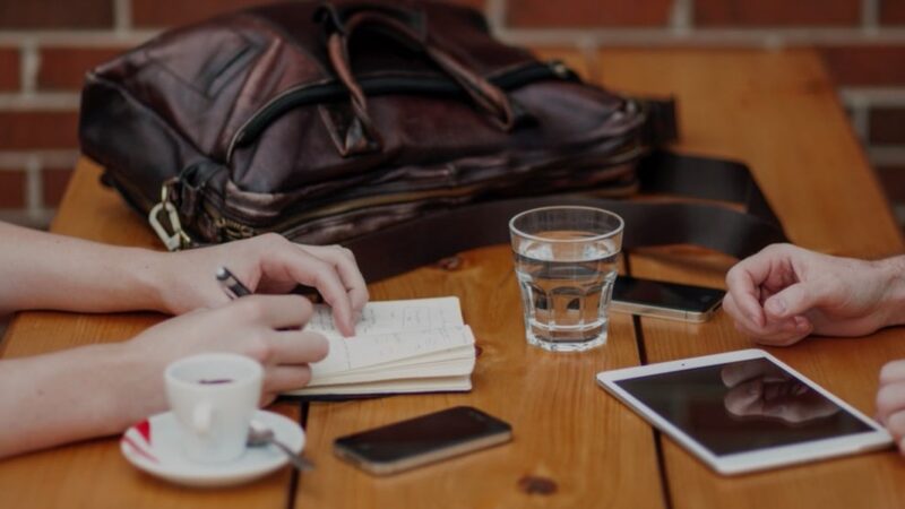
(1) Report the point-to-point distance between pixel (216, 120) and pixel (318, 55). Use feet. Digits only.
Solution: 0.3
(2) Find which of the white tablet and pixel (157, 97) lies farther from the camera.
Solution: pixel (157, 97)
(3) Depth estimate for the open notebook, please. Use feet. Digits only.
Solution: 4.9
